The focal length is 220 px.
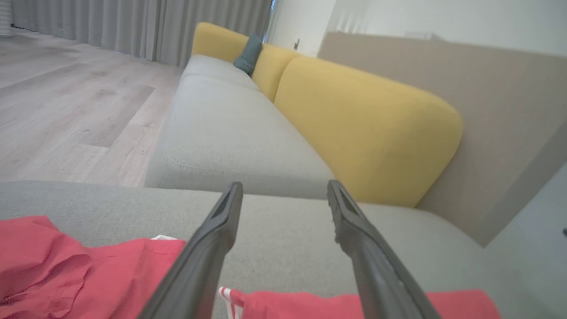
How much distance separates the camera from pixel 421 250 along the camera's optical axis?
0.448 m

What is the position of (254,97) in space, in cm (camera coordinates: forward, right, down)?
(126.7, -17.3, -42.0)

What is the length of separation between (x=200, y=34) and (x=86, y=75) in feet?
3.879

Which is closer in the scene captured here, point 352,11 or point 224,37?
point 352,11

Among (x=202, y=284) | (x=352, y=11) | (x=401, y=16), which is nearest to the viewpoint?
(x=202, y=284)

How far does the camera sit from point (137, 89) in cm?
180.1

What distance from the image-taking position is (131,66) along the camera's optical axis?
236.4 centimetres

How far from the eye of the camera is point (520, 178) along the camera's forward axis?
0.591 metres

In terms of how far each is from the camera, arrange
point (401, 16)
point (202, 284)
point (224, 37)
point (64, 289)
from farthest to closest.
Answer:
1. point (224, 37)
2. point (401, 16)
3. point (64, 289)
4. point (202, 284)

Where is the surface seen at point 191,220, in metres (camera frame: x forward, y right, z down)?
(0.330, -0.141, 0.079)

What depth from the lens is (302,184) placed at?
657 millimetres

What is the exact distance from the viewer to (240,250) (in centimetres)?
30.5

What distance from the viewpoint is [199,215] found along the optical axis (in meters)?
0.347

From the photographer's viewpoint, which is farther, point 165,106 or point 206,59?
point 206,59

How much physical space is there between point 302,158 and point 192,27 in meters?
3.238

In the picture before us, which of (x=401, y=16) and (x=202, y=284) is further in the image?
(x=401, y=16)

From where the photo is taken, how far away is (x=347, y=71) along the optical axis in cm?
93.0

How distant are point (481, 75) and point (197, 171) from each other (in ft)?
3.114

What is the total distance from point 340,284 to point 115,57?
11.059 ft

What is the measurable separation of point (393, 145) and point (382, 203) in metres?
0.214

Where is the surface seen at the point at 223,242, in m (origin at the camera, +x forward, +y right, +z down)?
(0.080, -0.022, 0.027)

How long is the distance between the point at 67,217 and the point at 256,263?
25.7 cm

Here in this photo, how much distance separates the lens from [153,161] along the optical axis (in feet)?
1.823
